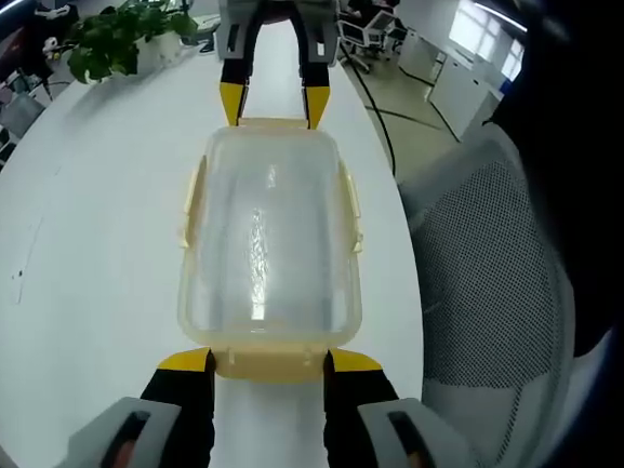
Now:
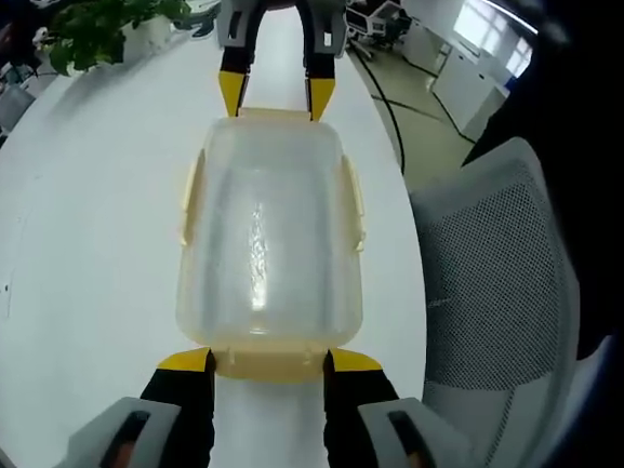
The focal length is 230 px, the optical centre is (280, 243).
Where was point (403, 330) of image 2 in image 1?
[399, 328]
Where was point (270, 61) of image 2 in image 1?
[269, 73]
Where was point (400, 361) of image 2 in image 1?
[399, 362]
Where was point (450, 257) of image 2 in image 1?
[443, 258]
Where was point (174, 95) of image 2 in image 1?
[178, 106]
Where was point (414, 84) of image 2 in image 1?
[411, 94]
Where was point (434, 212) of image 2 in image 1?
[425, 216]
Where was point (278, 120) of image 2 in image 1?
[277, 130]
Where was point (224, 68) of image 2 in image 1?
[224, 80]
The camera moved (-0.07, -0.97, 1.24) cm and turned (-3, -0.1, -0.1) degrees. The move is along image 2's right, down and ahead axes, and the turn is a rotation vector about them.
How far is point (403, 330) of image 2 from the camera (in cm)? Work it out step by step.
In image 1: (399, 328)
Lens distortion: too large to triangulate
Estimated depth: about 19.2 cm
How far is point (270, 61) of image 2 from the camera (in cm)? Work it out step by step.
In image 1: (269, 73)
Lens distortion: too large to triangulate
Estimated depth: about 34.8 cm
